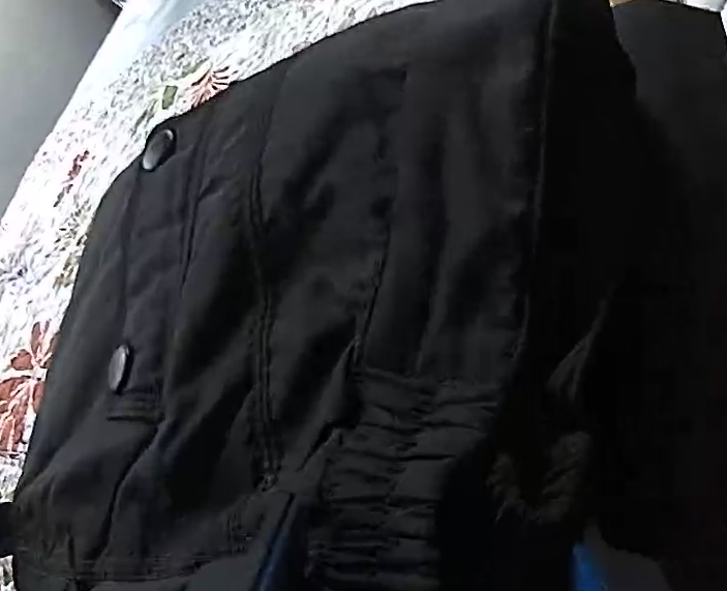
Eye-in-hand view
- Which is further off, the spot at pixel <446, 296> or the spot at pixel <292, 107>? Reply in plain English.
- Looks like the spot at pixel <292, 107>.
- how far away is the spot at pixel <656, 104> from the camera in this shot
Reply in plain English.
- Maybe 154 mm.
- depth of the spot at pixel <188, 196>
Reply in plain English.
- The spot at pixel <188, 196> sits about 208 mm away.
- How far would I have to move to get from the spot at pixel <510, 182> to the spot at pixel <292, 107> in a straight line? Reply in plain English.
- About 81 mm, straight-line.
- If I'm looking through this camera, how far away is the spot at pixel <524, 394>? Reply in plain English.
- About 113 mm from the camera.
- The spot at pixel <243, 38> is it farther from camera than the spot at pixel <510, 182>? Reply YES or NO.
- YES
- how far is it the spot at pixel <446, 296> to the spot at pixel <524, 394>
Reply in plain English.
- approx 26 mm
- Measure the spot at pixel <656, 104> to the spot at pixel <243, 38>, straight line. Reply in plain English.
- roughly 550 mm
